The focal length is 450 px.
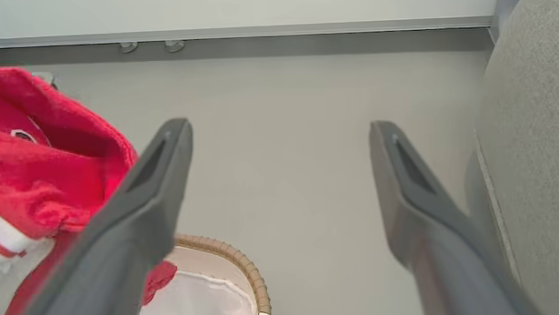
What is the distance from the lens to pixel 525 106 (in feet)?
1.151

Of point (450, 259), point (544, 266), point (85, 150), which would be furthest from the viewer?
point (544, 266)

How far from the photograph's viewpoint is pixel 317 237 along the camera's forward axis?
1.850 ft

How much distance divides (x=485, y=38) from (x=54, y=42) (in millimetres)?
771

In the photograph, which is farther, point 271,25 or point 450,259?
point 271,25

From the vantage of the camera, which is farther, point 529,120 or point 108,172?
point 529,120

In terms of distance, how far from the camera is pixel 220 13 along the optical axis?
0.710 metres

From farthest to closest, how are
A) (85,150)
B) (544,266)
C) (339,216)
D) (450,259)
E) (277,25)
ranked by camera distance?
1. (277,25)
2. (339,216)
3. (544,266)
4. (85,150)
5. (450,259)

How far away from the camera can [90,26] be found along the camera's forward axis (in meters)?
0.754

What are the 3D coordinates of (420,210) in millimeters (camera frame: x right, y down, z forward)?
(26, 9, 84)

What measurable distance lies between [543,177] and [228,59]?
581 millimetres

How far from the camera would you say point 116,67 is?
826 mm

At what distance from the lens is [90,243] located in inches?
3.02

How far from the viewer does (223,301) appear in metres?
0.436

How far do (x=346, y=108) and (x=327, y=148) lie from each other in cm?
8.3

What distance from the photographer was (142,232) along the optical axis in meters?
0.084

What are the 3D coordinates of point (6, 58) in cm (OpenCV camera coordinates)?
(-55.3, -19.8, 86.3)

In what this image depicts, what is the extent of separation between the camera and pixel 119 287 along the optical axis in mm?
73

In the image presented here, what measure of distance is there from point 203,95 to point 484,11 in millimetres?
464

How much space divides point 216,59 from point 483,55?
0.455 m

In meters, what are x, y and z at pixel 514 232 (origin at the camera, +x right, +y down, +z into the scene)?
(0.192, 0.061, 0.384)

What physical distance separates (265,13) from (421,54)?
0.270 m
